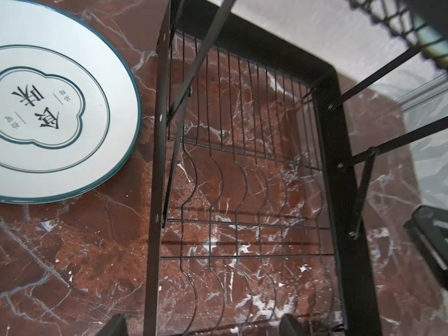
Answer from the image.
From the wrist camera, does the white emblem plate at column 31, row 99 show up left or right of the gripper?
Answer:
left
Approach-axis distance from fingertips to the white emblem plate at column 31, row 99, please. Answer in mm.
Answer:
191 mm
